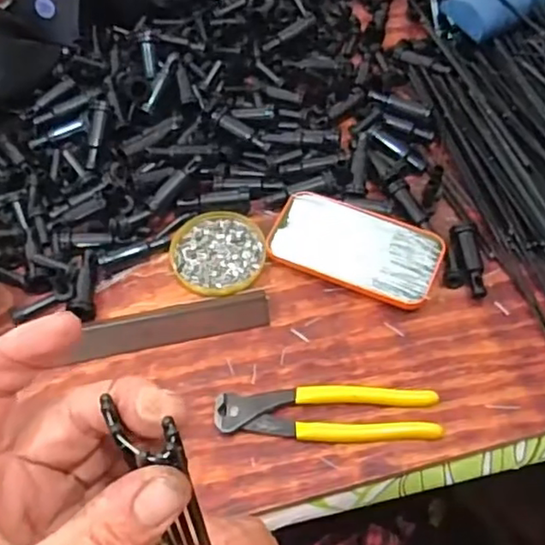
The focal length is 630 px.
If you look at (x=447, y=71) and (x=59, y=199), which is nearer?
(x=59, y=199)

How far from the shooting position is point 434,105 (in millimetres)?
645

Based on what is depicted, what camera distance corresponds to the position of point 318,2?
73.8 centimetres

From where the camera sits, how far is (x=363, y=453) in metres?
0.469

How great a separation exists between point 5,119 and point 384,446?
0.493 meters

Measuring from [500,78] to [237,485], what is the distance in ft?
1.558

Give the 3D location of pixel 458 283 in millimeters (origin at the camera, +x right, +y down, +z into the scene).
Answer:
(158, 9, 538)

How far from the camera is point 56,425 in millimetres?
231

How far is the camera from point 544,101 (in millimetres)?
616

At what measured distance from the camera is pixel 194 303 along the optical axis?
0.539 metres

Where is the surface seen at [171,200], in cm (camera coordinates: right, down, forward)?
(-9.3, -6.7, 58.1)

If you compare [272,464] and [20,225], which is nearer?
[272,464]

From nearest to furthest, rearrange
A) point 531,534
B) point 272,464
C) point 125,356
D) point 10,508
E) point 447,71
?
point 10,508
point 272,464
point 125,356
point 447,71
point 531,534

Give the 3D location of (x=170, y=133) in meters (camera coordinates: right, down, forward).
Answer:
(-0.102, -0.138, 0.622)

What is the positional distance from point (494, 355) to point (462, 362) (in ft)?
0.099

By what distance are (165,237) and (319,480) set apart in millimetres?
257

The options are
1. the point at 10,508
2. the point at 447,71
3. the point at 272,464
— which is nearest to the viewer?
the point at 10,508

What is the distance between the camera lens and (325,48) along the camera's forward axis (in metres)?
0.707

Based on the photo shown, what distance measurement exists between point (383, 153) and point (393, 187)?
0.157 feet

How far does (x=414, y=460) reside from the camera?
1.539ft

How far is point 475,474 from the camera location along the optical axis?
0.496 m

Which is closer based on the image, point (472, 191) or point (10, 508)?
point (10, 508)

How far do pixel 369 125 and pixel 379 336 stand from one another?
224 millimetres
